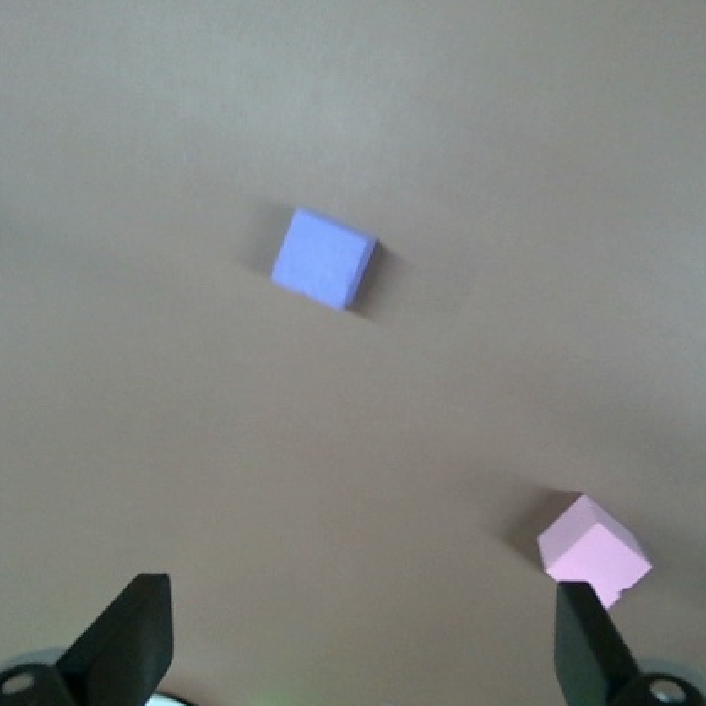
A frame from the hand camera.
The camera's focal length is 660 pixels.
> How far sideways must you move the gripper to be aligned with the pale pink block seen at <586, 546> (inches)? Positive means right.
6.1
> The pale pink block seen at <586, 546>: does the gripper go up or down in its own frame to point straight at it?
down
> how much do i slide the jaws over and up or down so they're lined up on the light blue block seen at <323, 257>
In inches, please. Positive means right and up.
(-2.1, 4.6)
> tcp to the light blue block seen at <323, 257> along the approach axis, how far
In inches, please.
13.6
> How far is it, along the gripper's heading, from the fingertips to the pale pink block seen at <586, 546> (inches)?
13.9
